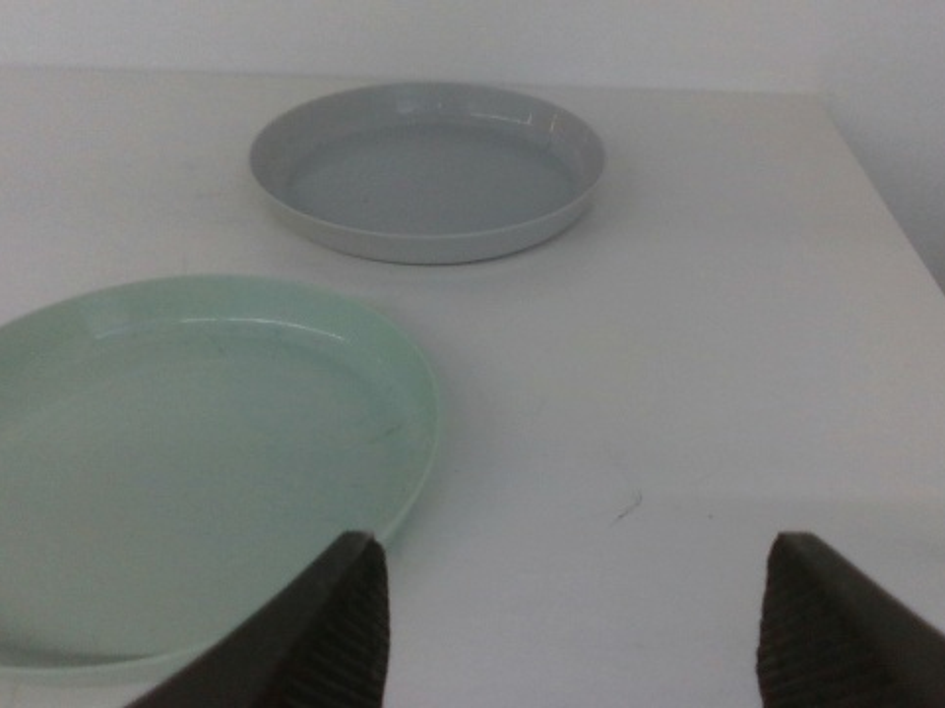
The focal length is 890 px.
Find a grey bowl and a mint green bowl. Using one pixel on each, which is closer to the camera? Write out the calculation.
Grey bowl: pixel (430, 168), depth: about 50.6 cm
Mint green bowl: pixel (138, 463), depth: about 30.9 cm
Comparison: 30.9 < 50.6
Closer to the camera: mint green bowl
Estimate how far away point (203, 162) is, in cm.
50.0
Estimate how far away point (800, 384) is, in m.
0.357
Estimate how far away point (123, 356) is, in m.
0.355
